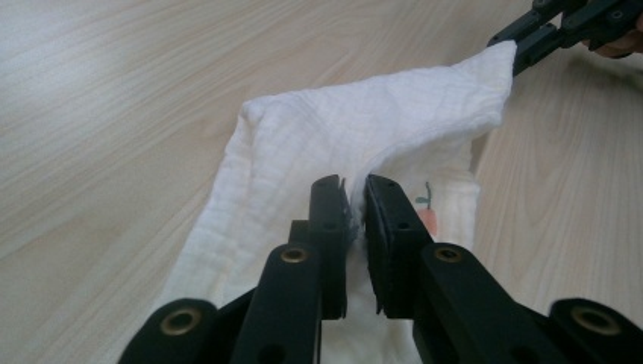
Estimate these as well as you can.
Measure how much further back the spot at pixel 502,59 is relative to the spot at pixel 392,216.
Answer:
12 centimeters.
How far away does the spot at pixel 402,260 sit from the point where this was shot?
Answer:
8 centimeters.
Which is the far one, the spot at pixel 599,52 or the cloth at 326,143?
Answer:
The spot at pixel 599,52.
